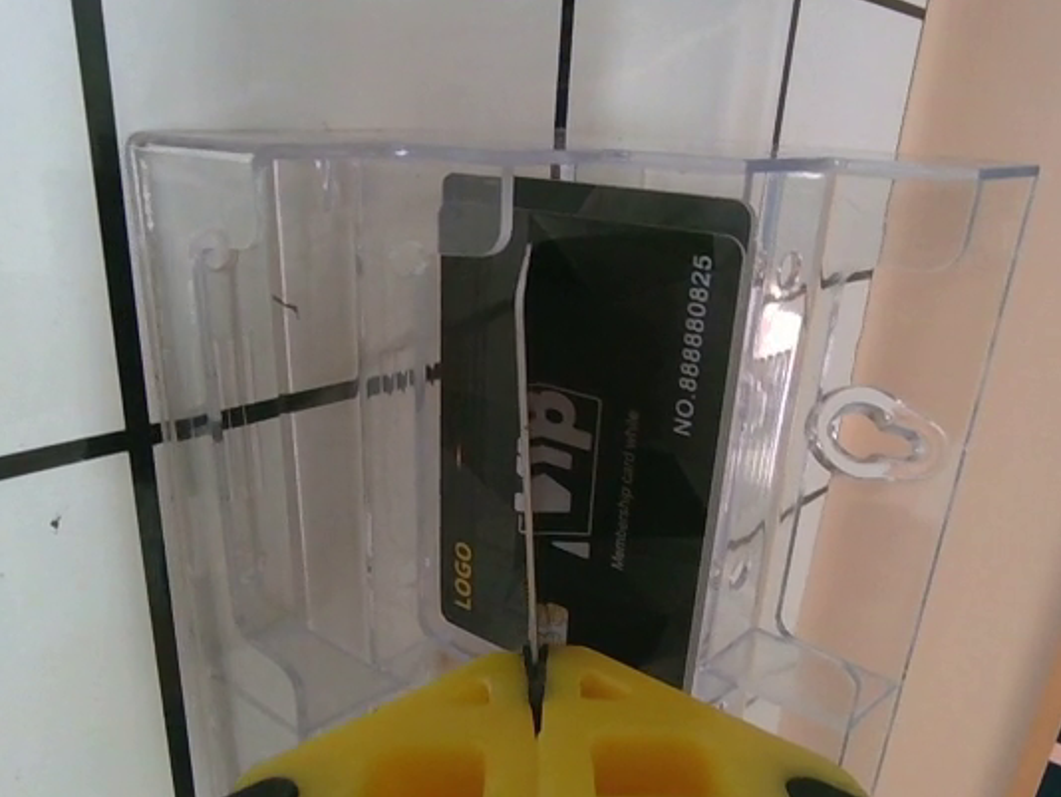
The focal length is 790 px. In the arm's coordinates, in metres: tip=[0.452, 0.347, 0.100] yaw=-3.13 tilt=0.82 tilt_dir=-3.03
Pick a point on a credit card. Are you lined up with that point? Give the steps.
Credit card: pixel (636, 271)
Going straight down, the gripper lands at: (221, 490)
Offset right in the picture ~ 0.036 m
Offset up in the picture ~ 0.043 m
Picture right, in the arm's axes = (cos(yaw), sin(yaw)) = (cos(-3.13), sin(-3.13)) = (-1.000, -0.012)
Picture up, in the arm's axes = (-sin(yaw), cos(yaw)) = (0.012, -1.000)
Move = offset right * picture right + offset up * picture up = 0.036 * (-1.000, -0.012) + 0.043 * (0.012, -1.000) = (-0.035, -0.043) m
Target = tip + move = (0.452, 0.347) + (-0.035, -0.043) = (0.417, 0.304) m
Distance to move = sqrt((-0.035)**2 + (-0.043)**2) = 0.055 m
Lined up (within 0.02 m)? 0.055 >= 0.02, so no
